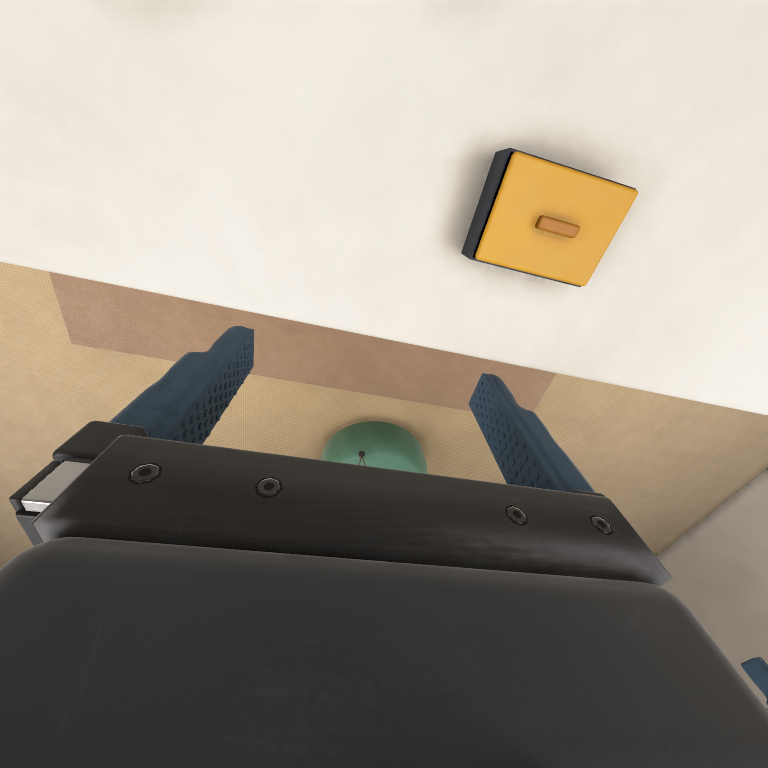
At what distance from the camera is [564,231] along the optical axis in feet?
0.999

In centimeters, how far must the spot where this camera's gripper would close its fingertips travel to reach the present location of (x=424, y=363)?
118.9

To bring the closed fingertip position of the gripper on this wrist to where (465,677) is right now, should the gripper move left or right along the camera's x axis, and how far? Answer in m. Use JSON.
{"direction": "right", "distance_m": 0.017}

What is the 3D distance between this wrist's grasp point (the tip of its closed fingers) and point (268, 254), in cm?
28.0

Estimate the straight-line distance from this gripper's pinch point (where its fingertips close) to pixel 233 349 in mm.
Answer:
62

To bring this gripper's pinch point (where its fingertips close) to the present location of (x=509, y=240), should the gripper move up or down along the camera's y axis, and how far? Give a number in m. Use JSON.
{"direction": "up", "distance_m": 0.140}

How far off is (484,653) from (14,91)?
1.685 ft

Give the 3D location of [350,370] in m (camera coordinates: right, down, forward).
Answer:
(-0.145, -0.058, 1.326)

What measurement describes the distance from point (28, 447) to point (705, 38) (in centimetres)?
241.8

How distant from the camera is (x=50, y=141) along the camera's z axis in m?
0.295

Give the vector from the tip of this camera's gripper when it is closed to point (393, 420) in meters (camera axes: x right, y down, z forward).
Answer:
(0.053, 0.185, 1.342)

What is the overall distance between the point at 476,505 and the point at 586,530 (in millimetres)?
25

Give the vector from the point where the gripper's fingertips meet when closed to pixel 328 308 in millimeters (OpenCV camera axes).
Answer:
(-65, -90, 241)

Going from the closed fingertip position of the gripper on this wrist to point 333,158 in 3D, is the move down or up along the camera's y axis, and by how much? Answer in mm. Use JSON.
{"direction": "up", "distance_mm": 222}

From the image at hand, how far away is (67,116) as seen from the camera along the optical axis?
286mm

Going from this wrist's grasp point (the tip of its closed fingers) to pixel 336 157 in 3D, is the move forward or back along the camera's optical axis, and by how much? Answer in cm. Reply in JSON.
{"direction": "forward", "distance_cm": 15.9}

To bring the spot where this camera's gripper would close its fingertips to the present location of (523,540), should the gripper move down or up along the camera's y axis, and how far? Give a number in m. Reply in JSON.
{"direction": "down", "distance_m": 0.038}

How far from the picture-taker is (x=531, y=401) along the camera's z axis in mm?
1461

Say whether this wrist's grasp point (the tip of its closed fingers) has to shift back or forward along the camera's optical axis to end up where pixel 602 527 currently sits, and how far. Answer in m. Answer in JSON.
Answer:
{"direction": "back", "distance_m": 0.085}

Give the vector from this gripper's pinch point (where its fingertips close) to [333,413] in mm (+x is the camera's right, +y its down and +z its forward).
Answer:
(-233, 147, 1303)
